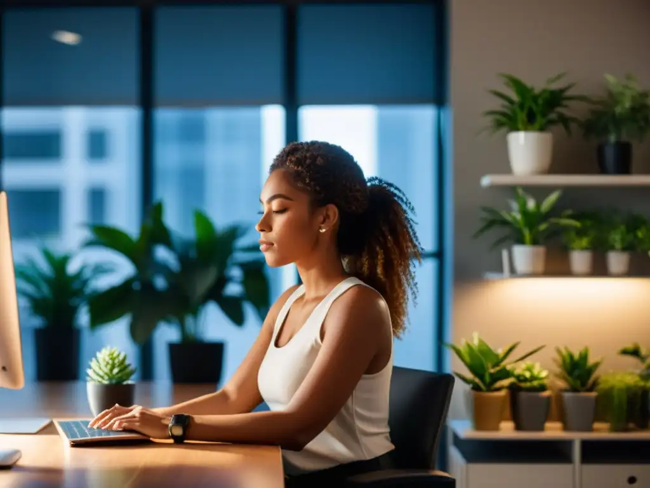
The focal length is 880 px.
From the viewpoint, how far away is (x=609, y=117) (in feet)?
12.3

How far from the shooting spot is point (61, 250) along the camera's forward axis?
4465 millimetres

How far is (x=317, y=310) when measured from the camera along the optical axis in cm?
200

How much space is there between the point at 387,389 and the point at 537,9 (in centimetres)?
256

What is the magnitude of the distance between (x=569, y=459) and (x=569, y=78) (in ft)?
5.52

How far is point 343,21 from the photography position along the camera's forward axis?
4449 millimetres

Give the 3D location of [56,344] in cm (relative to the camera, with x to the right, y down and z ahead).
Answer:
(-121, 45, 396)

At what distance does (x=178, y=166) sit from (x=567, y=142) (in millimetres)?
1922

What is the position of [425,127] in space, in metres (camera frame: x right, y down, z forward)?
(0.51, -0.59, 4.45)

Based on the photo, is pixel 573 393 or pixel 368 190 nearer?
pixel 368 190

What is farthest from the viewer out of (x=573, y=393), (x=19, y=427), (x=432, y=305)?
(x=432, y=305)

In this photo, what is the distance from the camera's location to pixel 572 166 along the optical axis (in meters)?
3.97

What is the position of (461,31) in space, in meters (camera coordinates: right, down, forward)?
(0.62, -0.96, 3.97)

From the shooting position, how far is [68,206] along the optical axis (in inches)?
177

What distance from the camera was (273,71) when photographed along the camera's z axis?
4453 millimetres

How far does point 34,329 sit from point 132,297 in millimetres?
531

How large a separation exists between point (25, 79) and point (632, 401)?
10.8 ft

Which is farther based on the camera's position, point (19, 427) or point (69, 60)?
point (69, 60)

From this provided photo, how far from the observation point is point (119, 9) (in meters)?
4.46

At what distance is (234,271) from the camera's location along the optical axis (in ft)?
14.8

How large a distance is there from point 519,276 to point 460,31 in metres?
1.16

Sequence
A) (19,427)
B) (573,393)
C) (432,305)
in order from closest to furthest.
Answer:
(19,427)
(573,393)
(432,305)

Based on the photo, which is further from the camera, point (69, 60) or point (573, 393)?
point (69, 60)
